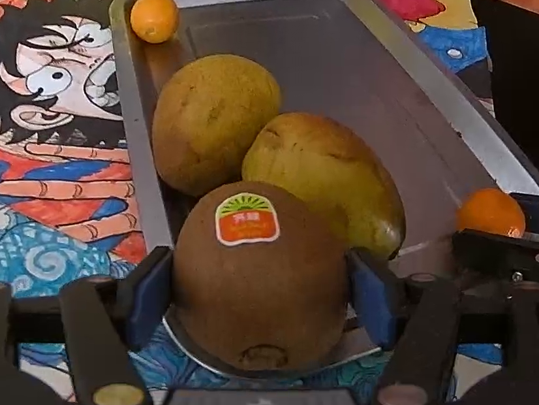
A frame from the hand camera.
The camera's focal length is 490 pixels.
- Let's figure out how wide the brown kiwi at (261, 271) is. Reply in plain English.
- The brown kiwi at (261, 271): about 5cm.
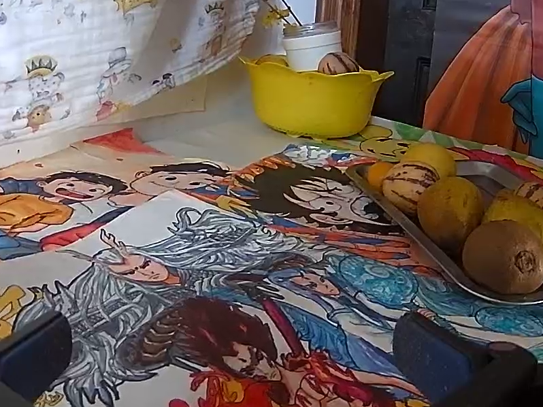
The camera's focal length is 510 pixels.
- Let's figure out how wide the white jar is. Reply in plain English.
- The white jar: about 8cm.
